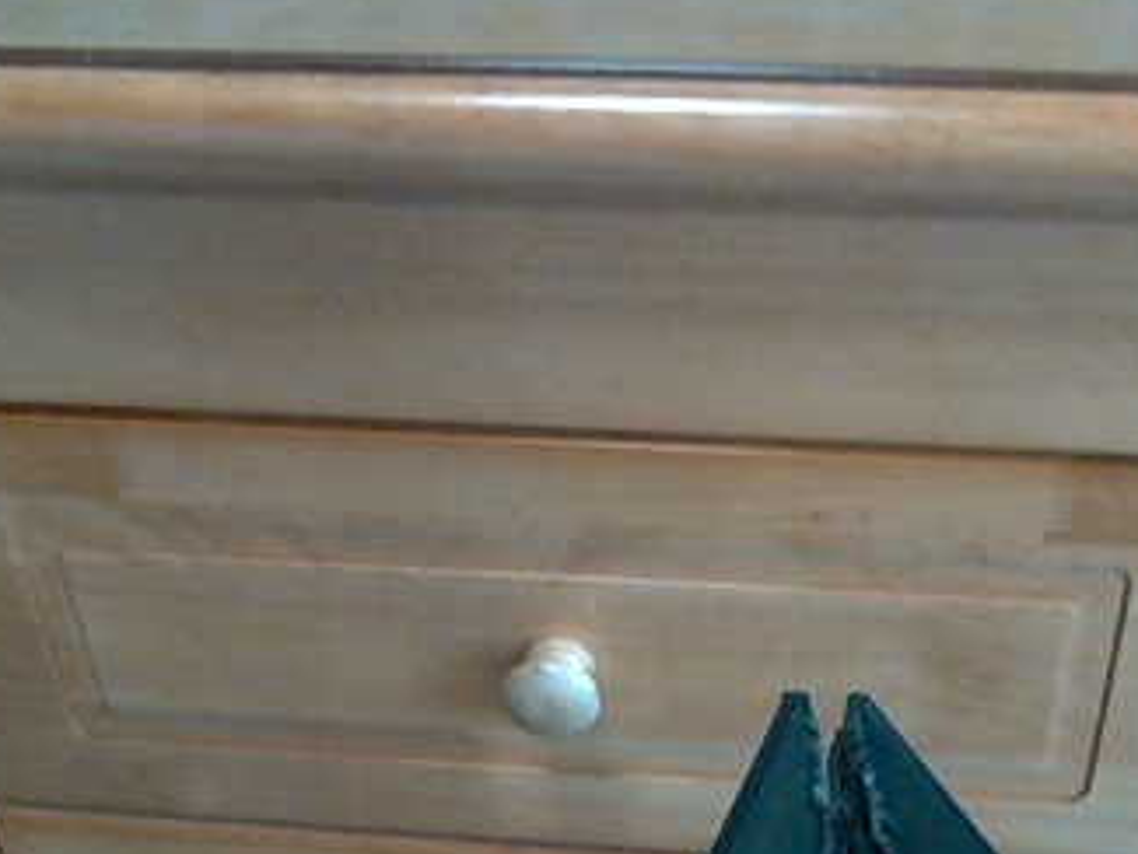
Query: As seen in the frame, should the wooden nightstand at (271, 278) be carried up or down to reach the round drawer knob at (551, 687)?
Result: down
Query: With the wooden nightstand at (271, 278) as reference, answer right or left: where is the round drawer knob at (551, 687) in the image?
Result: right
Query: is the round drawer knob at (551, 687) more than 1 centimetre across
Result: yes
